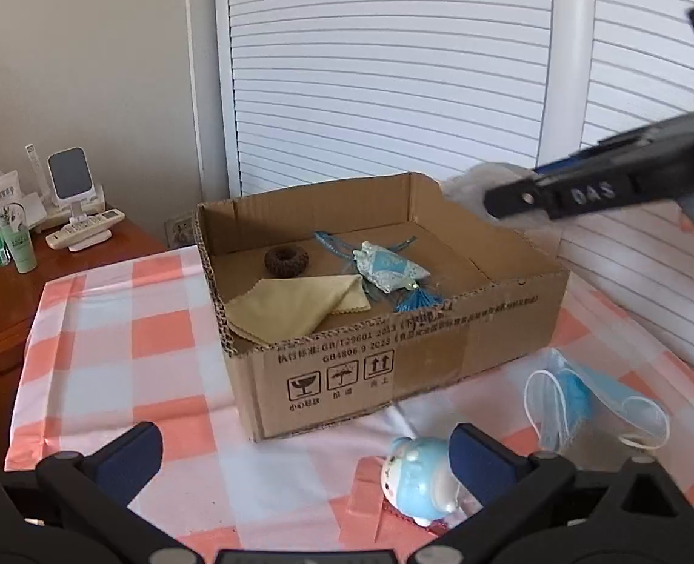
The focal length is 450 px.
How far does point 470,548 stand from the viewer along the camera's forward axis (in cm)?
6.0

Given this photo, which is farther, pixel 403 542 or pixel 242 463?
pixel 242 463

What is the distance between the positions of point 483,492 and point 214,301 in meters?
0.20

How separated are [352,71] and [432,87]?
156 mm

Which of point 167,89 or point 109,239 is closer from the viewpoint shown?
point 109,239

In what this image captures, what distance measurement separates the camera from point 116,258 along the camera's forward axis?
594mm

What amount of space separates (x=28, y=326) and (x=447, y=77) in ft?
2.13

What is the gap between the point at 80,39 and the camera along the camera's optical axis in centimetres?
69.2

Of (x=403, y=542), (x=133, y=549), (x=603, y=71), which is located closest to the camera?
(x=133, y=549)

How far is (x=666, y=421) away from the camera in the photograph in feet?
0.74

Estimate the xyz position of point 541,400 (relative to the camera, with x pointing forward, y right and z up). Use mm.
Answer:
(282, 135, -78)

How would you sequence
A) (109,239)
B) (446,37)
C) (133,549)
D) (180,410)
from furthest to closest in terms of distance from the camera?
(109,239), (446,37), (180,410), (133,549)

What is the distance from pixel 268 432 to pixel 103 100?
84.0cm

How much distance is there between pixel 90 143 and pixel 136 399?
0.74 metres

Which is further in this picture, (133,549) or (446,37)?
(446,37)

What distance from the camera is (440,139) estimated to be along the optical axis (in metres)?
0.64

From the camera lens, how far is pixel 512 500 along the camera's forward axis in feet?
0.24

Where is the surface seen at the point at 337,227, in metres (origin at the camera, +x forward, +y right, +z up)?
(0.499, -0.010, 0.060)

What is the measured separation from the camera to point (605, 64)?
0.40 m

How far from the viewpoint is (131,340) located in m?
0.36

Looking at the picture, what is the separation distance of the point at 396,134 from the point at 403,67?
11.0 centimetres

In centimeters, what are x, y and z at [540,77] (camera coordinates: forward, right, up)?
(48.9, 24.6, 25.8)

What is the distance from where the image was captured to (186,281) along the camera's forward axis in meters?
0.43
